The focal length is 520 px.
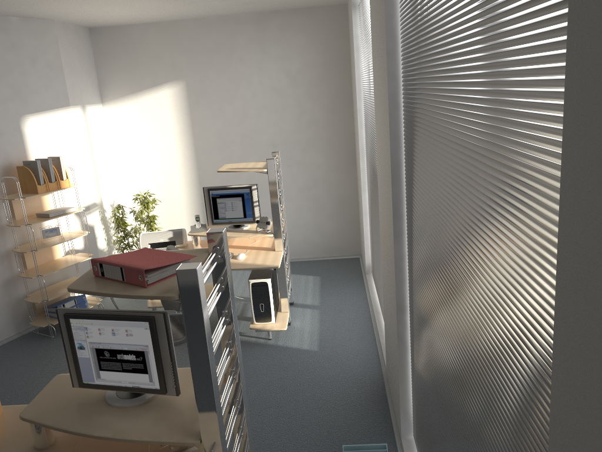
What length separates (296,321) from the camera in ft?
16.2

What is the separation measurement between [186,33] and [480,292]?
5497 millimetres

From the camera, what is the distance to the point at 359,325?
4.74m

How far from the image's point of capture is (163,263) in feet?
6.47

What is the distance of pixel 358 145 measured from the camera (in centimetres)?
565

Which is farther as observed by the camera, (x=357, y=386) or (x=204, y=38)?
(x=204, y=38)

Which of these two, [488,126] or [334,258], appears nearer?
[488,126]

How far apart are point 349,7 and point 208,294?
3.33 meters

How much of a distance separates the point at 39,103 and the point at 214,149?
196cm

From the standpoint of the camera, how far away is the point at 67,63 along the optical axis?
550 cm

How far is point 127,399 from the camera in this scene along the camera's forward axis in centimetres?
223

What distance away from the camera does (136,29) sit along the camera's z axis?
603 centimetres

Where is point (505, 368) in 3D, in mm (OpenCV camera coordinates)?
(481, 335, 1224)

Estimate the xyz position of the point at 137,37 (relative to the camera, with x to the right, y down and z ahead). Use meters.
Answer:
(-1.89, -2.18, 6.05)

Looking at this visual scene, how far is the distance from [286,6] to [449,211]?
4632 mm

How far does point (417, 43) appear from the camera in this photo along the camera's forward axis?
2.10m

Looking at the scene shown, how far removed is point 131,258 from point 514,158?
4.96 feet

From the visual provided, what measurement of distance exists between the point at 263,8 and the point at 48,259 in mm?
3480

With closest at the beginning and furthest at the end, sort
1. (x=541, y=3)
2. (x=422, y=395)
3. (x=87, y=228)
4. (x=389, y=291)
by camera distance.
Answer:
(x=541, y=3)
(x=422, y=395)
(x=389, y=291)
(x=87, y=228)

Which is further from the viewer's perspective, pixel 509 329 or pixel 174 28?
pixel 174 28

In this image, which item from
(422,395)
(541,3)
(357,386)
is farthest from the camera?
(357,386)

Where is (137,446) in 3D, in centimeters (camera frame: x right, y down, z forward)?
(-69, 93, 219)

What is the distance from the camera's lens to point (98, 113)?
6151 millimetres
